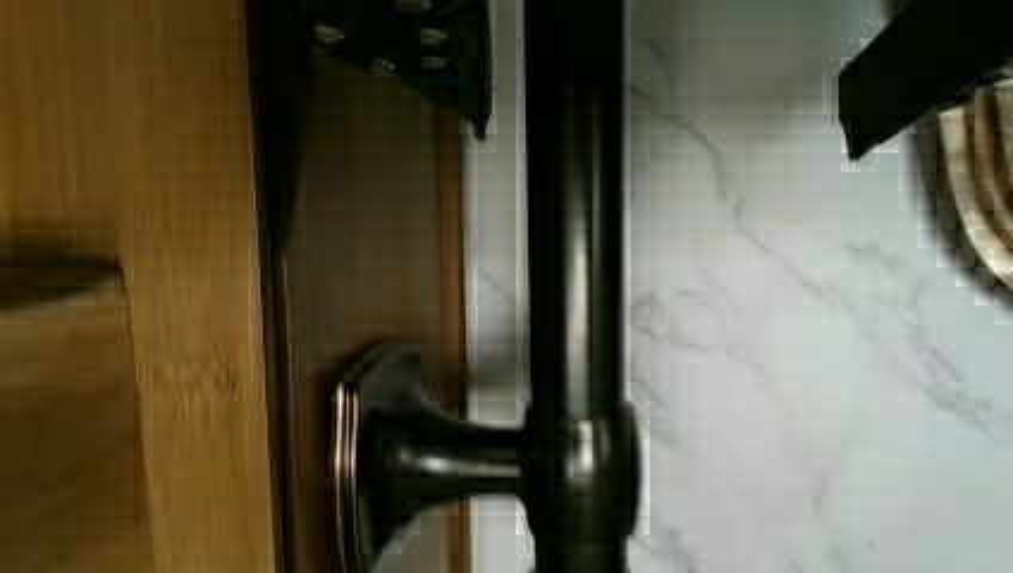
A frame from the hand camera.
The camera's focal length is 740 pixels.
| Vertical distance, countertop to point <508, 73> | 0 mm |
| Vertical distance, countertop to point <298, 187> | 112 mm |
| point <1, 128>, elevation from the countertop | 127 mm |
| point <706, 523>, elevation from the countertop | 0 mm |
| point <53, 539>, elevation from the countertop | 149 mm |
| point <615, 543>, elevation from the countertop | 84 mm |
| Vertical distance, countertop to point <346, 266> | 91 mm |
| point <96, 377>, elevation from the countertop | 137 mm |
